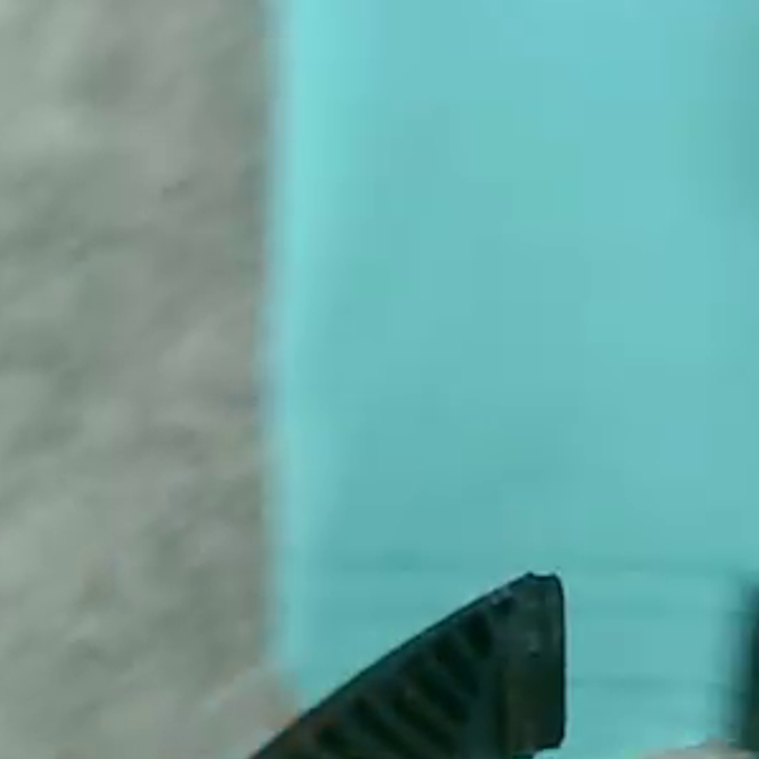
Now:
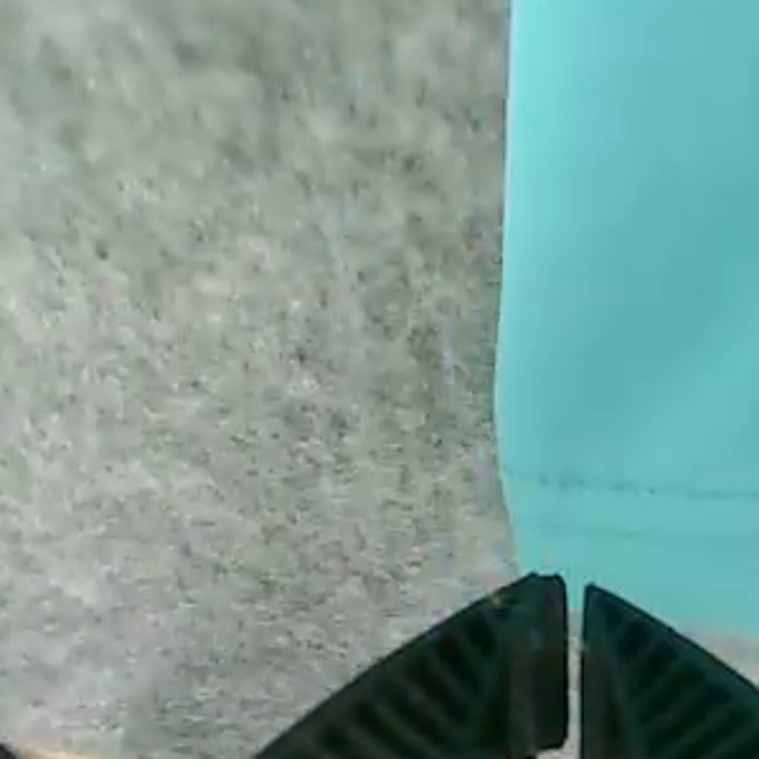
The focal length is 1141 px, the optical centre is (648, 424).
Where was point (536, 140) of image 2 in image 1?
[296, 417]
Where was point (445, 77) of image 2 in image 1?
[221, 372]
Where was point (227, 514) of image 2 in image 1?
[12, 753]
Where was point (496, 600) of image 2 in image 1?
on the gripper
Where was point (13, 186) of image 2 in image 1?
out of view
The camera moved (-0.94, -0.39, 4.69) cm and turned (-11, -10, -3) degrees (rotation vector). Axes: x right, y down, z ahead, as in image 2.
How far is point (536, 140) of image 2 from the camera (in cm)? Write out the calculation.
Same point in image 1: (296, 417)
Lens distortion: small
Corrected for the turn = (296, 417) rotated by (11, 10, 3) degrees = (507, 186)
Parallax in y = 186 − 140 = 46 px
Pixels from centre = 186 − 424 = -238 px
Depth = (focal length × move down − pixels from centre × move ahead) ÷ parallax = (1141 × (-0.39) − (-238) × 4.69) ÷ 46 = (-444.99 − (-1116.22)) ÷ 46 = 671.23 ÷ 46 = 14.6 cm
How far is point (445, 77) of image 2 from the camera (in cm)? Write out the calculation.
Same point in image 1: (221, 372)
Lens distortion: small
Corrected for the turn = (221, 372) rotated by (11, 10, 3) degrees = (437, 138)
Parallax in y = 138 − 77 = 61 px
Pixels from centre = 138 − 424 = -286 px
Depth = (focal length × move down − pixels from centre × move ahead) ÷ parallax = (1141 × (-0.39) − (-286) × 4.69) ÷ 61 = (-444.99 − (-1341.34)) ÷ 61 = 896.35 ÷ 61 = 14.7 cm
